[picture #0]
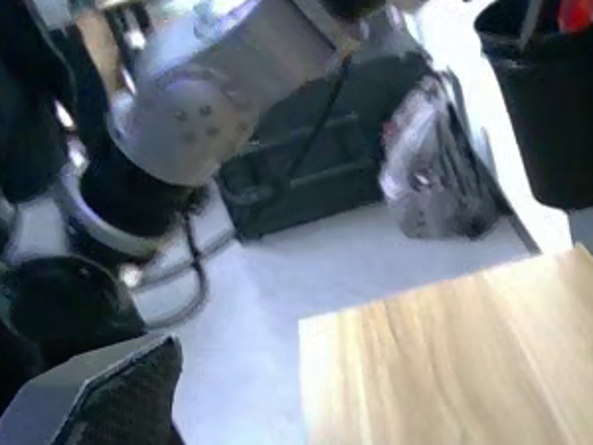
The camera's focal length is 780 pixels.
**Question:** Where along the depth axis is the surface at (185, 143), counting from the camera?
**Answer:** 384 millimetres

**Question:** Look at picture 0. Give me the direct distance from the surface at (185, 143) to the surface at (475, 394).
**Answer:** 321 millimetres

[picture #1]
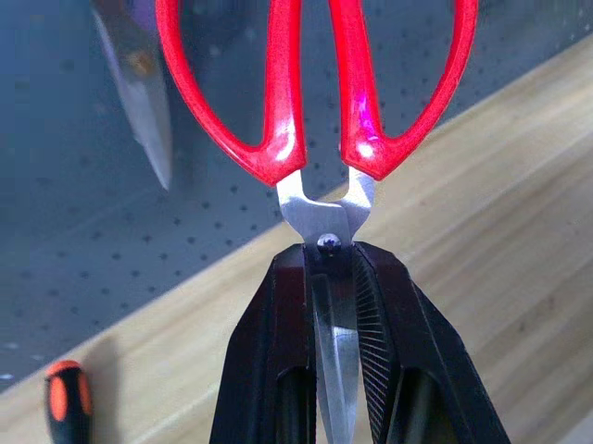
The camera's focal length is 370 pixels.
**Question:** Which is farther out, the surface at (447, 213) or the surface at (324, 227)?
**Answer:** the surface at (447, 213)

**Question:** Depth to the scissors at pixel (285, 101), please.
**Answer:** 91 millimetres

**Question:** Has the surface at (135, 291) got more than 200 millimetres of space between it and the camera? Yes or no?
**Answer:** yes

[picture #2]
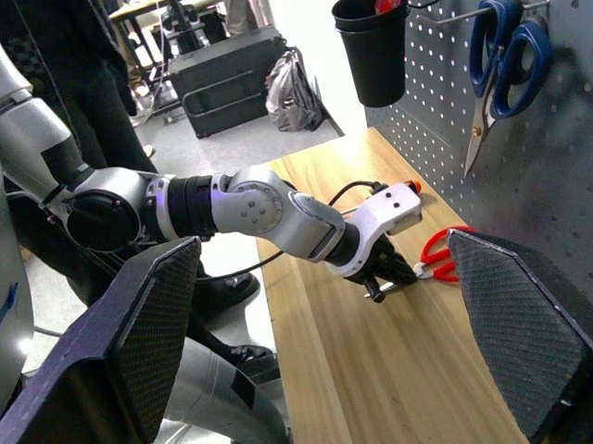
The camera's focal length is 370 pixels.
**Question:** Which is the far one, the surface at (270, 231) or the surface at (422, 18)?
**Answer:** the surface at (422, 18)

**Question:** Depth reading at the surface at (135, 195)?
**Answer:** 320 millimetres

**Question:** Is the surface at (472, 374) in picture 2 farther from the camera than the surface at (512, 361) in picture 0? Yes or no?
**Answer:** no

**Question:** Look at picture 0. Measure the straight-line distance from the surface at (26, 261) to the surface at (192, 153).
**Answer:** 112 millimetres

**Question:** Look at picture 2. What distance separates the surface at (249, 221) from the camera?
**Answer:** 326 millimetres

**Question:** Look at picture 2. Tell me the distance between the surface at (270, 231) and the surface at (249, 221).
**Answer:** 24 millimetres

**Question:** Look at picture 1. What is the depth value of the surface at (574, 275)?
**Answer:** 241 millimetres

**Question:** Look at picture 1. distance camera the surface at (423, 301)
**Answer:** 73 millimetres

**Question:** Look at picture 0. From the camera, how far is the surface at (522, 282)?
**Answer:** 710 millimetres

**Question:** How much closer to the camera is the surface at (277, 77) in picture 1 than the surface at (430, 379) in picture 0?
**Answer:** 529 millimetres

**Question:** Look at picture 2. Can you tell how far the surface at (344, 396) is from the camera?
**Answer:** 360 millimetres

